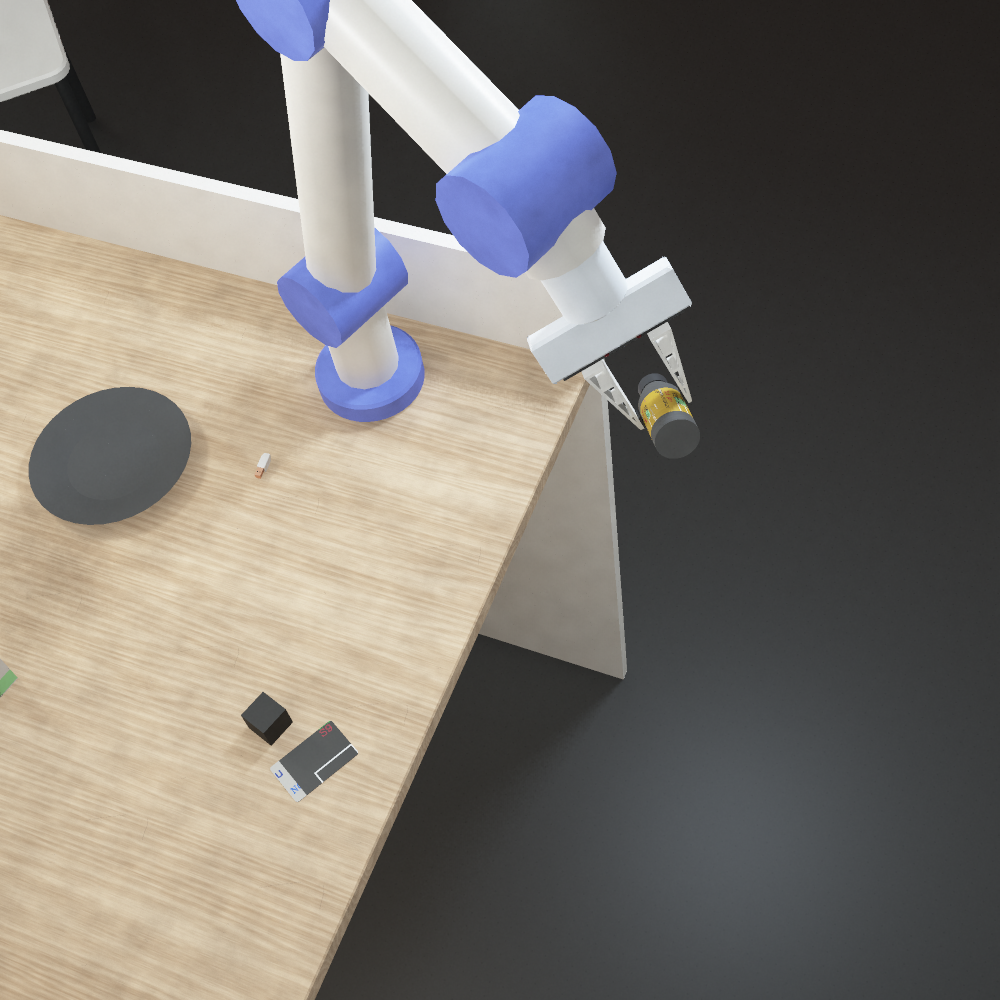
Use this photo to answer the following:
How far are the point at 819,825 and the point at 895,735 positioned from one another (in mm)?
217

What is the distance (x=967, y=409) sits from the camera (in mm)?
2864

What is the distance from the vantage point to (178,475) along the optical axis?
179.6 cm

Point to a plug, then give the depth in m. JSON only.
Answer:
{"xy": [263, 465], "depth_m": 1.800}

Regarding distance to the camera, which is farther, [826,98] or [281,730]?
[826,98]

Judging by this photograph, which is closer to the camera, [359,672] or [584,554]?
[359,672]

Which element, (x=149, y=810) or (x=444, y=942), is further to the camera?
(x=444, y=942)

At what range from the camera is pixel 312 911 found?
4.926 feet

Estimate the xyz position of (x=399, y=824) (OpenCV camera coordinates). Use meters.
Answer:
(-0.177, 0.571, 2.529)

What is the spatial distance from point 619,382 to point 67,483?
4.694ft

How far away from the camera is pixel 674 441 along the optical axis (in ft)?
4.40

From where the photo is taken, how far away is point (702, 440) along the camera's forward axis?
2.89 m

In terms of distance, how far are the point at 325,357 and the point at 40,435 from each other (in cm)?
38.1

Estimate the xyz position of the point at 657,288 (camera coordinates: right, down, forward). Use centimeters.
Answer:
(14.1, -18.9, 128.7)

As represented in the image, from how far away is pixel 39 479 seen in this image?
181.9cm

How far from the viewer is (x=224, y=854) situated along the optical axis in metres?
1.54

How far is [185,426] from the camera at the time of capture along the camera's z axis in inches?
72.30

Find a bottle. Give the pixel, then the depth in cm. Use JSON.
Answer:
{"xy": [667, 417], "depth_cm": 133.5}

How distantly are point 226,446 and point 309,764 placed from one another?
0.46 m
